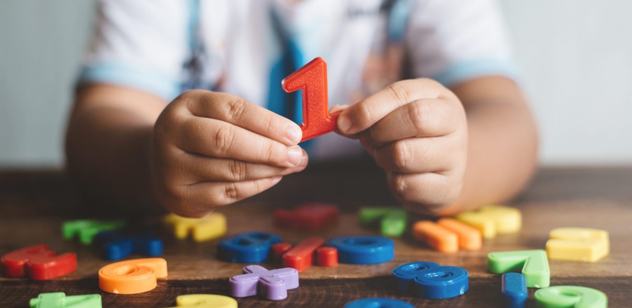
How far is the purple plastic letter at 264,282 from me, looking through this camera, in centimeters? Answer in JSON.
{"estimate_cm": 31.7}

